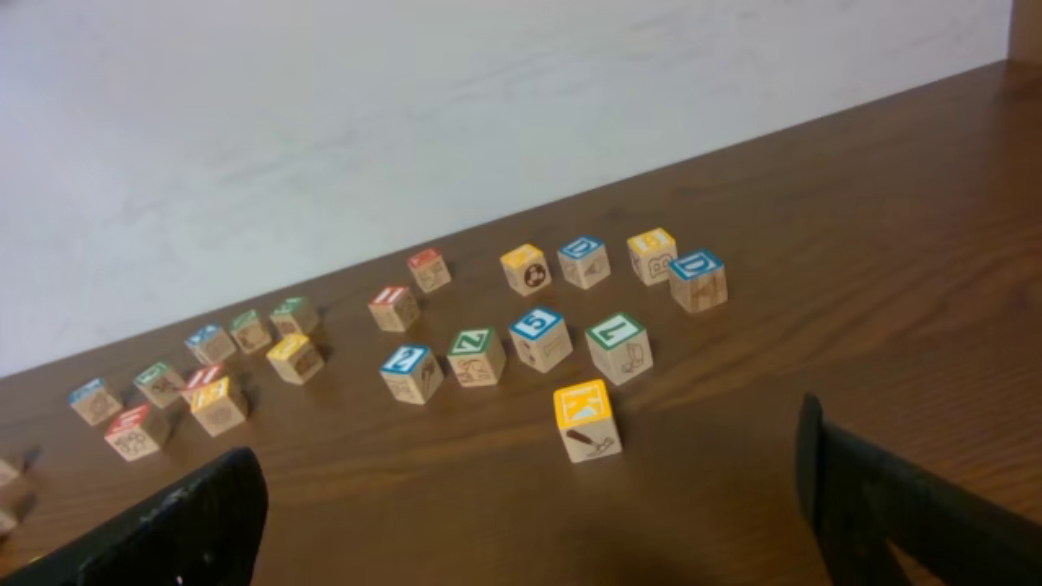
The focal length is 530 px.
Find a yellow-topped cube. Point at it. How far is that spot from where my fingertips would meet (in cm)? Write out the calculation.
Where the fingertips would meet: pixel (514, 484), depth ≈ 9.5 cm
Yellow-topped cube: pixel (583, 417), depth ≈ 28.8 cm
Ahead = object depth - fingertip depth = 28.8 - 9.5 = 19.3 cm
Right of the fingertips ≈ 3.7 cm
Down from the fingertips ≈ 3.4 cm
Distance = sqrt(ahead^2 + right^2 + down^2) = sqrt(19.3^2 + 3.7^2 + 3.4^2) = 19.9 cm
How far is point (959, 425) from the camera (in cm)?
25.1
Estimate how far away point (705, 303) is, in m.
0.374
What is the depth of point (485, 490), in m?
0.304
